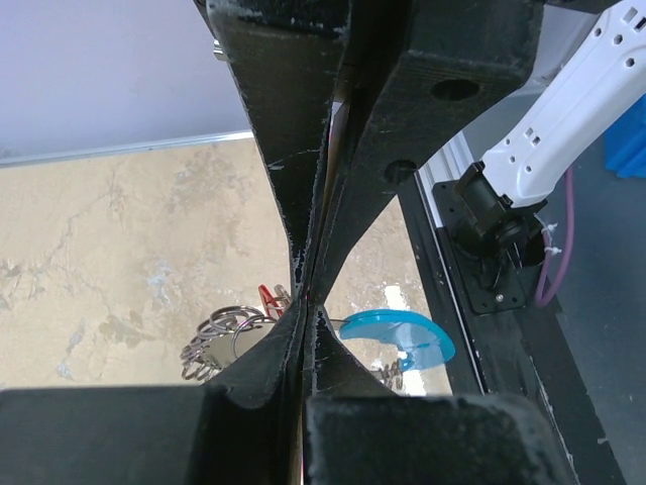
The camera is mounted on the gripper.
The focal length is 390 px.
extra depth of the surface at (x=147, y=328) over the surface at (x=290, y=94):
414 millimetres
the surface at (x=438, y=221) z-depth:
557 millimetres
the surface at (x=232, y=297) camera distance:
507 millimetres
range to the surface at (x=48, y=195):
577 millimetres
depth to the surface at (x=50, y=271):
523 millimetres
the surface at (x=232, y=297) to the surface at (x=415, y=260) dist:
248 millimetres
